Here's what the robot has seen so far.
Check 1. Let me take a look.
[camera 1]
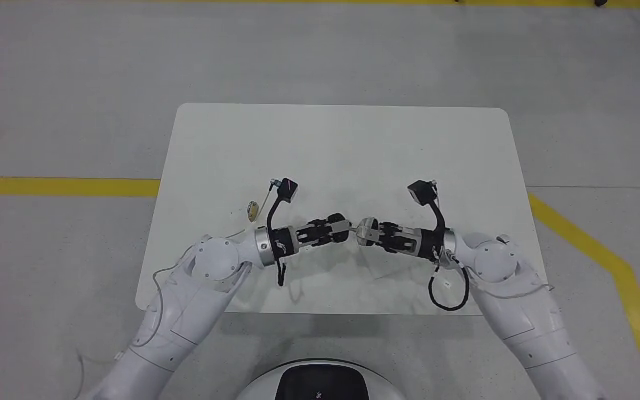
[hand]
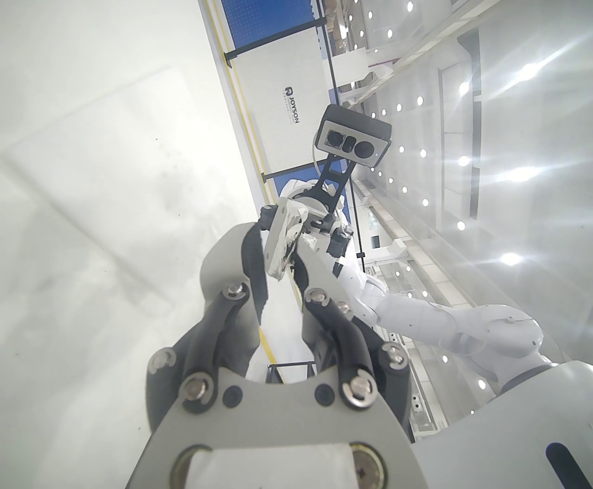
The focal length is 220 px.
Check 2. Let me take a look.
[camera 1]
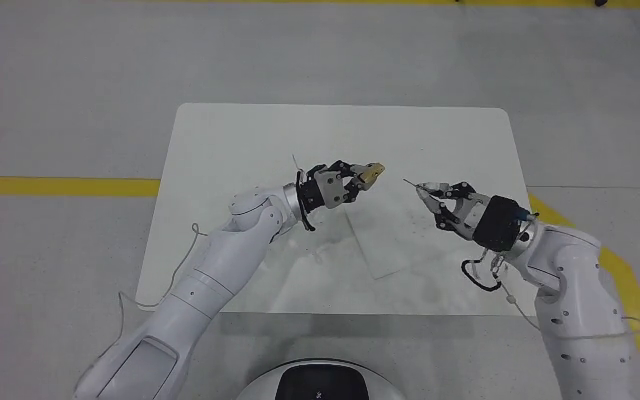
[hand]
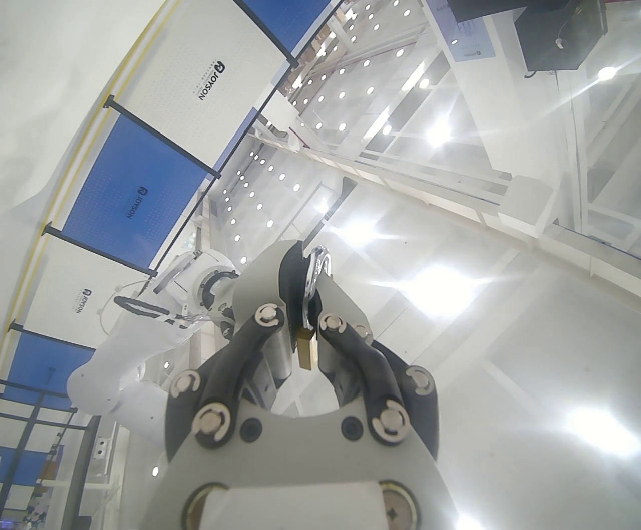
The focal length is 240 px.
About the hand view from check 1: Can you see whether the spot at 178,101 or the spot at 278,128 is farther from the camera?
spot at 278,128

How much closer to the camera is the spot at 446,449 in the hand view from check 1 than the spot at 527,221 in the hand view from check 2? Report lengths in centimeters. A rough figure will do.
380

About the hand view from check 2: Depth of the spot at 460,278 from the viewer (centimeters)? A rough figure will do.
604

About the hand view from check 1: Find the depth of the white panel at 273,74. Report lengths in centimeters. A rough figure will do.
252

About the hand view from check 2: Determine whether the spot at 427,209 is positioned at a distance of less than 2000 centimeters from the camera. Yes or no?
yes

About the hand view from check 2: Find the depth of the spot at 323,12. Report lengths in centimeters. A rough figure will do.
223

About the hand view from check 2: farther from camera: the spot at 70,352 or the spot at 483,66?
spot at 70,352

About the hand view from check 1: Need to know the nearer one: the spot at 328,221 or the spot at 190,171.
spot at 328,221

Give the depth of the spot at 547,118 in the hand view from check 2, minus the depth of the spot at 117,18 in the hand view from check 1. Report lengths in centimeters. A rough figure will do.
271

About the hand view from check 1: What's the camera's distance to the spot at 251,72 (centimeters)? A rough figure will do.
255

